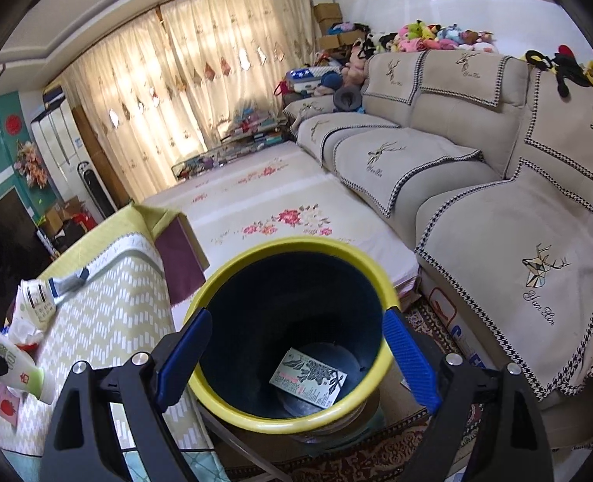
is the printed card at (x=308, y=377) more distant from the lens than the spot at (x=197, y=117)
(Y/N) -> N
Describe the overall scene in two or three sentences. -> A gripper with blue pads is positioned around a dark round bin with a yellow rim, which has a small printed item inside. Behind it is a home interior with a long light-coloured sofa draped in deer-patterned covers, and a large flat surface covered in a floral cloth. Plush toys sit along the top of the sofa, and patterned curtains hang across the far side.
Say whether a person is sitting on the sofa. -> No, nobody is sitting on the sofa.
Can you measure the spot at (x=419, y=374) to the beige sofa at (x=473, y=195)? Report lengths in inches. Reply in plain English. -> A straight line from the spot at (x=419, y=374) to the beige sofa at (x=473, y=195) would be 28.7 inches long.
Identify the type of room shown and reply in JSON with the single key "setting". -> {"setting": "living room"}
